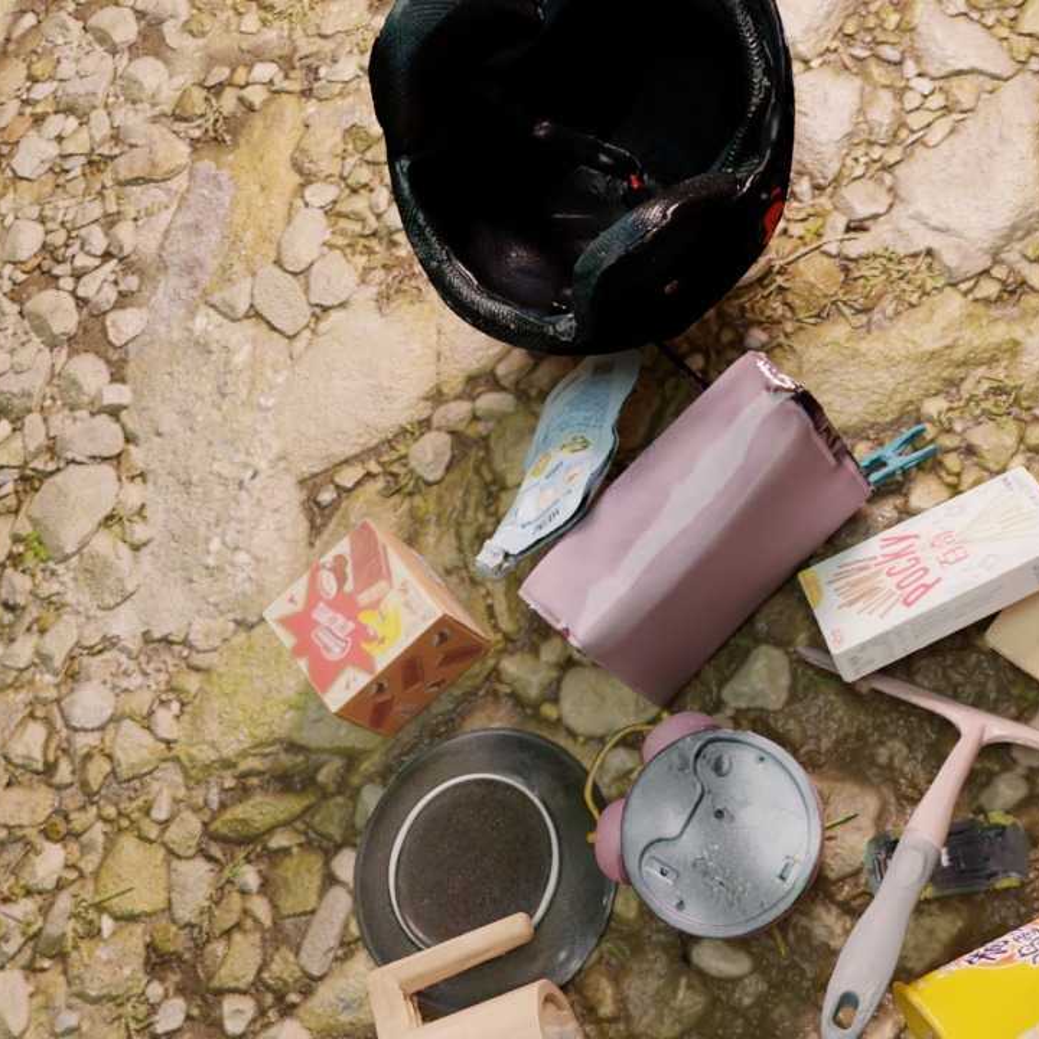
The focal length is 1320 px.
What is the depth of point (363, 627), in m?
0.827
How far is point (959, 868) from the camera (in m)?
0.727
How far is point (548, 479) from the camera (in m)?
0.810
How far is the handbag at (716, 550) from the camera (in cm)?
79.2
